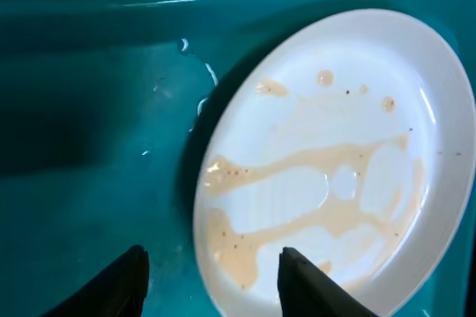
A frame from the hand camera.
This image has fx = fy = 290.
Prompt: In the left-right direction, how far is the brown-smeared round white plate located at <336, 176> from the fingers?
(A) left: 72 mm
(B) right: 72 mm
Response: B

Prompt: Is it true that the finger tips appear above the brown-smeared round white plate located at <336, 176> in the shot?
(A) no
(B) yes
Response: A

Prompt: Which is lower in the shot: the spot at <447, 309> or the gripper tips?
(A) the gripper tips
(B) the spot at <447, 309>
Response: B

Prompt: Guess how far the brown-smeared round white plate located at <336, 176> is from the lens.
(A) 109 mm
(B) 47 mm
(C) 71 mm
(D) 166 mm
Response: D

